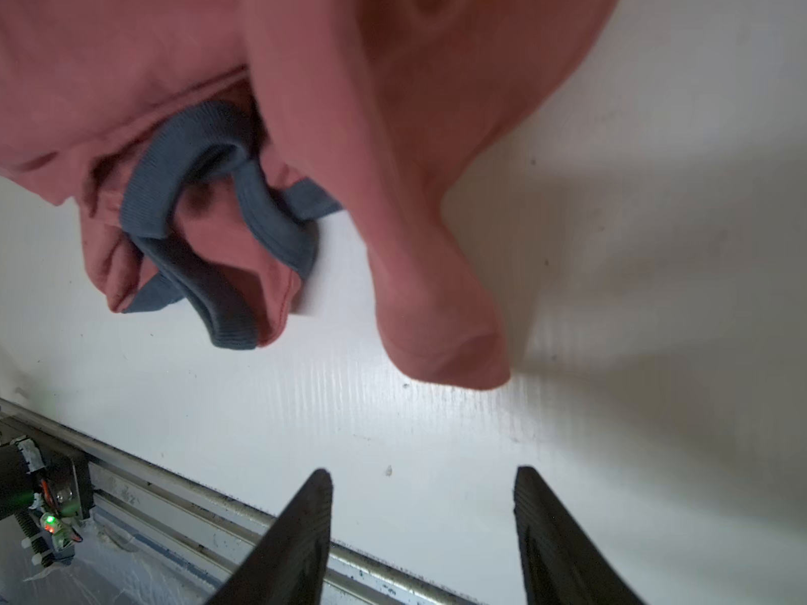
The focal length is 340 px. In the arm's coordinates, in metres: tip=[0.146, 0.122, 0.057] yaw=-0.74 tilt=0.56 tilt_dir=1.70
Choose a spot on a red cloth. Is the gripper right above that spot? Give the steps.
Red cloth: at (75, 95)
Going straight down, the gripper lands at: (472, 409)
Error right in the image ≈ -0.125 m
Error up in the image ≈ 0.112 m
Image right, in the arm's axes = (cos(yaw), sin(yaw)) = (cos(-0.74), sin(-0.74)) = (0.738, -0.674)
Image up, in the arm's axes = (-sin(yaw), cos(yaw)) = (0.674, 0.738)
Move = error right × image right + error up × image up = -0.125 × (0.738, -0.674) + 0.112 × (0.674, 0.738) = (-0.017, 0.167) m
Target = tip + move = (0.146, 0.122) + (-0.017, 0.167) = (0.129, 0.289) m
Distance to move = √((-0.017)² + 0.167²) = 0.168 m
Lined up (within 0.02 m)? 0.168 ≥ 0.02, so no
